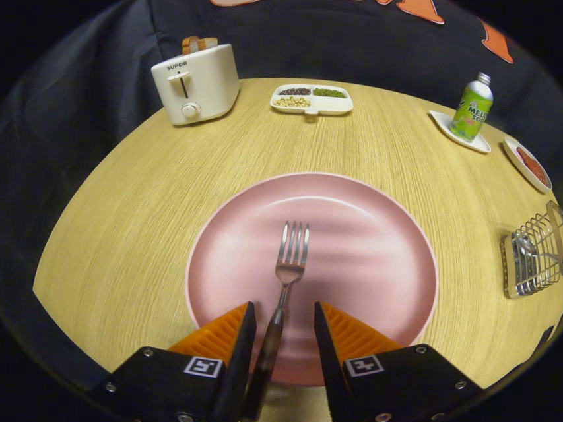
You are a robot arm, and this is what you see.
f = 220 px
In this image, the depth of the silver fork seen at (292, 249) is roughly 19.2 cm.
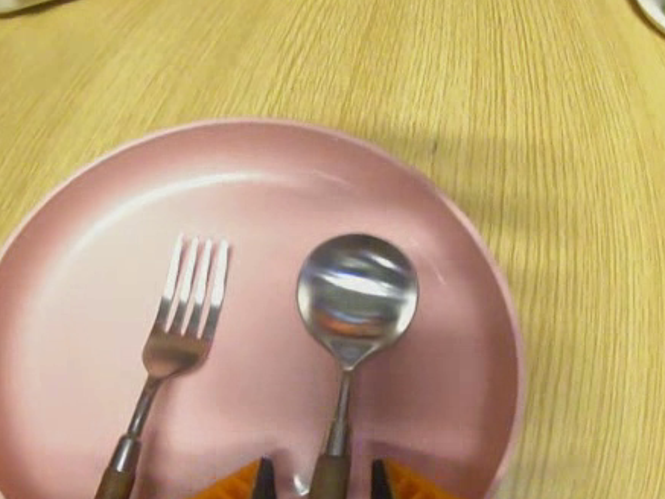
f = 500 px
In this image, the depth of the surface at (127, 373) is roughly 18.0 cm.
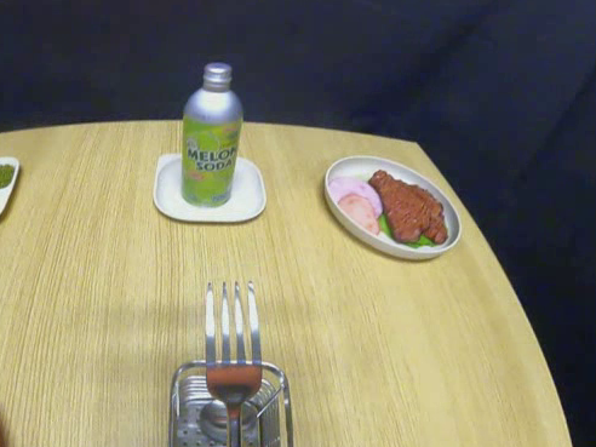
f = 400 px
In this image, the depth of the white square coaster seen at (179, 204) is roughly 46.8 cm.
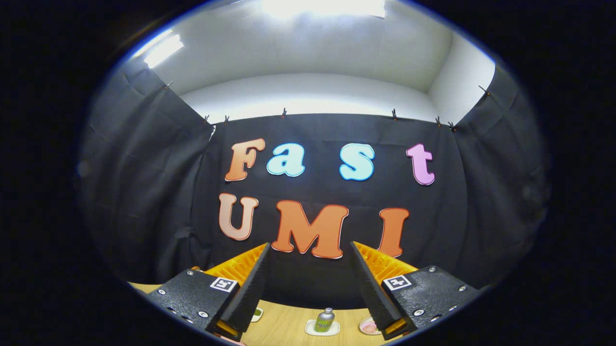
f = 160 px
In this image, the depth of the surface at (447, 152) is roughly 70.2 cm.
